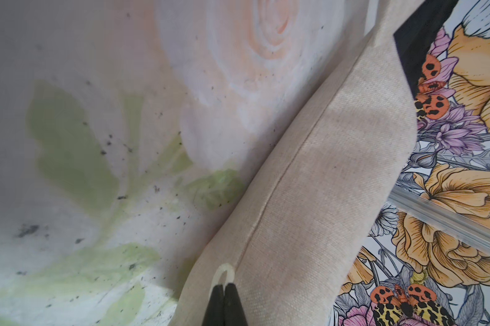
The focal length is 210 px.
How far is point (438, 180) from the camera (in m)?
0.513
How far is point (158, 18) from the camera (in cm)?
6.8
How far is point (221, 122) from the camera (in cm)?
10.8
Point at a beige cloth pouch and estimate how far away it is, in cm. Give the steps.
Location: (298, 225)
Endpoints: (259, 171), (371, 224)
Size in pixels = √((371 − 259)² + (224 − 171)²) = 124 px
True size ≈ 8.2 cm
Distance = focal length × true size / size in pixels = 210 × 8.2 / 124 = 13.9 cm
